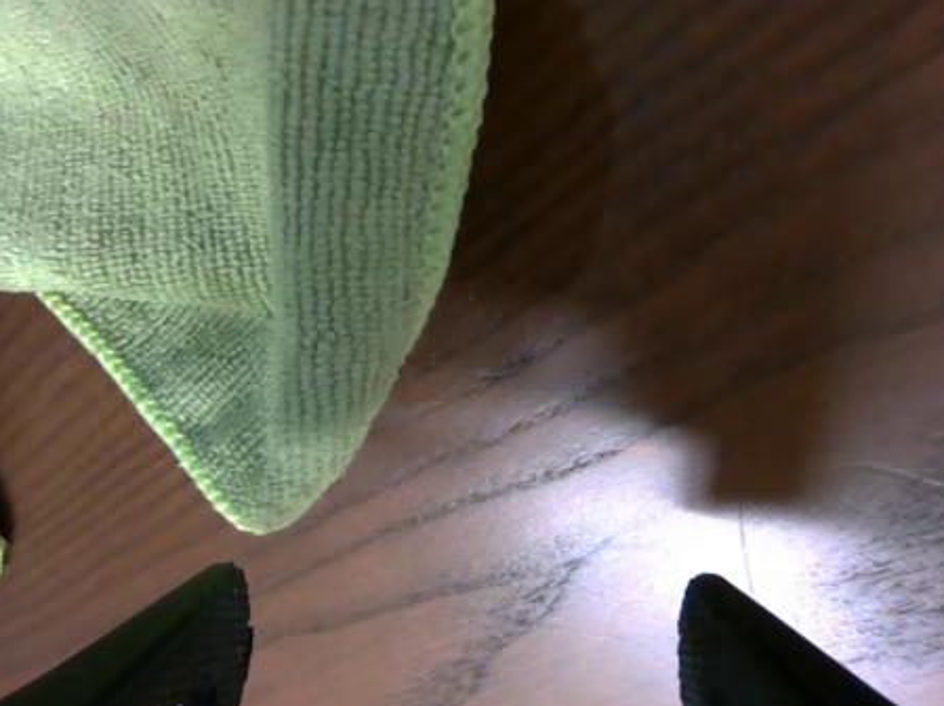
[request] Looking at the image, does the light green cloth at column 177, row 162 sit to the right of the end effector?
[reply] Nope.
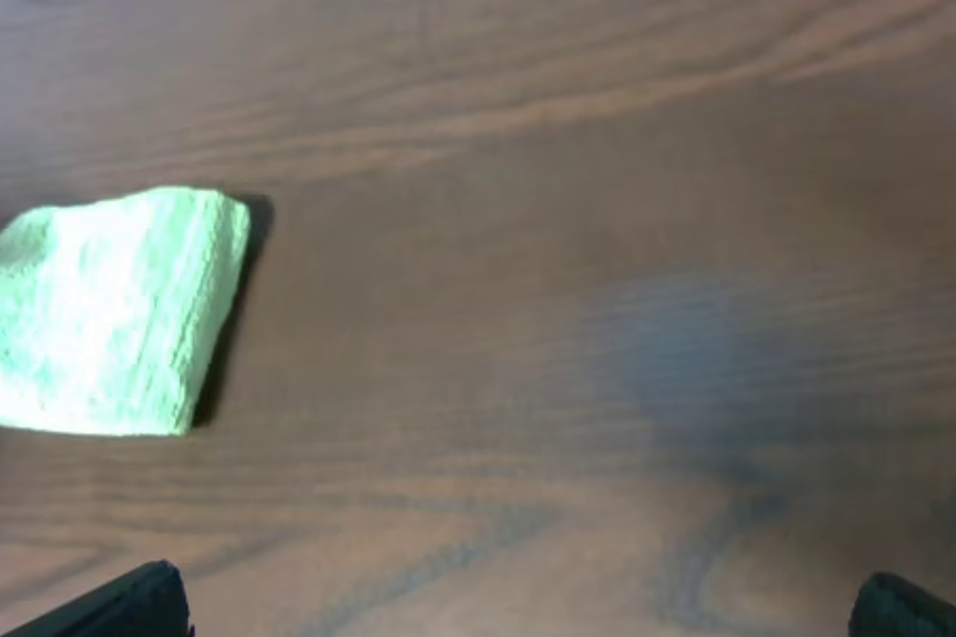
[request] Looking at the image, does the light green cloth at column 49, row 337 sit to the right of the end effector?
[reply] Nope.
